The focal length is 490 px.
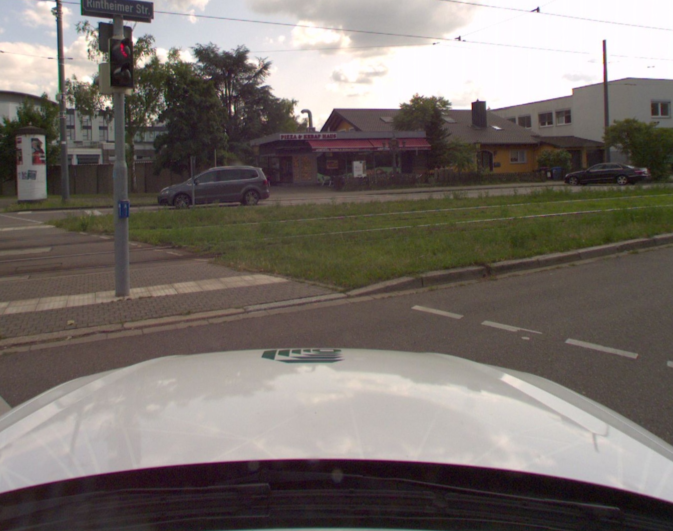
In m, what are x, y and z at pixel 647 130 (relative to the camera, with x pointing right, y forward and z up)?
(22.39, 36.01, 9.72)

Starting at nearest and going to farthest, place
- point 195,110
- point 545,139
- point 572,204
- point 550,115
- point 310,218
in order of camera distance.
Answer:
point 310,218
point 572,204
point 195,110
point 545,139
point 550,115

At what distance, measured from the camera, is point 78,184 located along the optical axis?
1415 inches

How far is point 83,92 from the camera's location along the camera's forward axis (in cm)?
2855

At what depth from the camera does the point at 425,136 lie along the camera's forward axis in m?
37.6

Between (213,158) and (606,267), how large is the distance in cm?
2712

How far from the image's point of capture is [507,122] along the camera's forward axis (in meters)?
50.4

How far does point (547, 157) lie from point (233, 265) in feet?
128

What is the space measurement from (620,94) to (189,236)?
169ft

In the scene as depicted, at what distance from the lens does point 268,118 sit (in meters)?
58.2

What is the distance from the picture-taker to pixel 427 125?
1485 inches

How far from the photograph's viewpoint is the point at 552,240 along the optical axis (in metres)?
8.65

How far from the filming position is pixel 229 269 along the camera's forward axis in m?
7.10

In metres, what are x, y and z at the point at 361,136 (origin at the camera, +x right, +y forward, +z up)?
(1.88, 35.59, 9.48)

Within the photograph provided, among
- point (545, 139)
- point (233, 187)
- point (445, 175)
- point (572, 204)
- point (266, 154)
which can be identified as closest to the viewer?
point (572, 204)

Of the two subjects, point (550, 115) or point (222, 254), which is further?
point (550, 115)

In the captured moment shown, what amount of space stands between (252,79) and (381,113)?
22177 millimetres

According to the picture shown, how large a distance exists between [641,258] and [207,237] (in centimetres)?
763

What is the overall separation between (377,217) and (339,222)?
1.61m

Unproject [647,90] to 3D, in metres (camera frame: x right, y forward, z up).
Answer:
(30.14, 47.61, 16.85)

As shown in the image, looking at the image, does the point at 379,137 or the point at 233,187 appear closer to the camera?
the point at 233,187

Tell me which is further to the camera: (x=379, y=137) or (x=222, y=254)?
(x=379, y=137)

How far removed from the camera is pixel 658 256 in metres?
7.71
